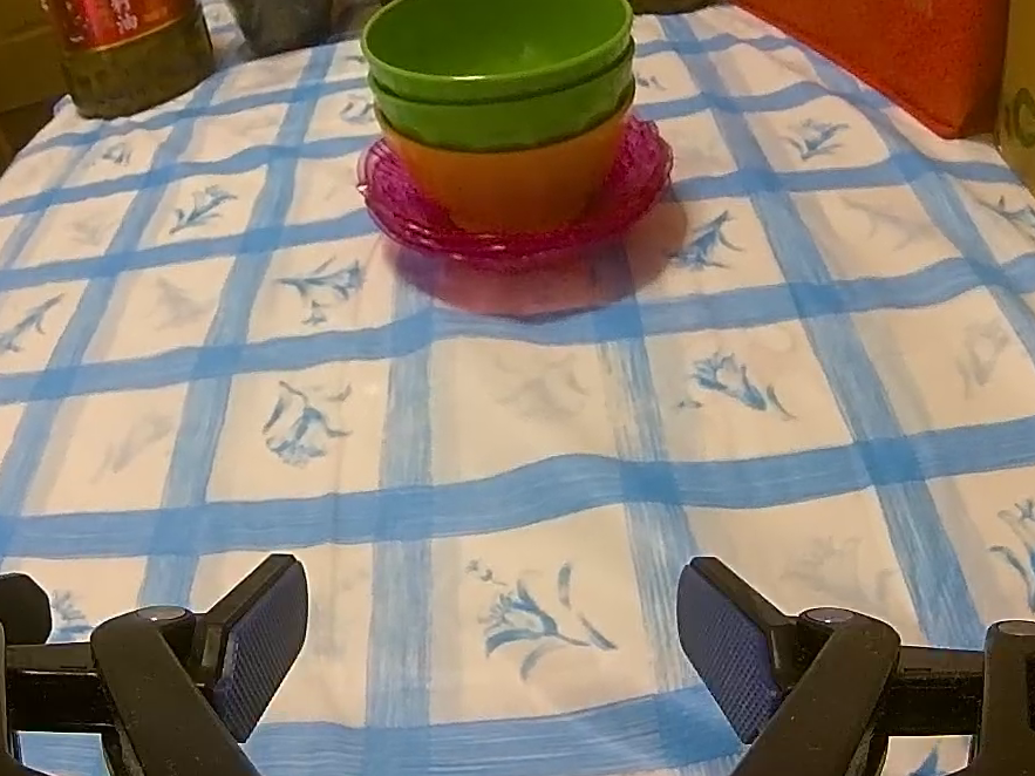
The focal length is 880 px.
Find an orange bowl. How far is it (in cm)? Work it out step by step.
Position in the image: (537, 189)
Edges: (410, 176), (612, 164)
Span in pixels = sqrt((612 - 410)^2 + (176 - 164)^2) = 202 px
Real span: about 11.1 cm
Depth = focal length * real span / span in pixels = 880 * 11.1 / 202 = 48.4 cm
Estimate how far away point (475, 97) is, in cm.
41.3
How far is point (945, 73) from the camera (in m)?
0.544
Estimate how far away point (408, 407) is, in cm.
43.2
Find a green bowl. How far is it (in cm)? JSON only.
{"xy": [484, 36], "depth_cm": 51.7}
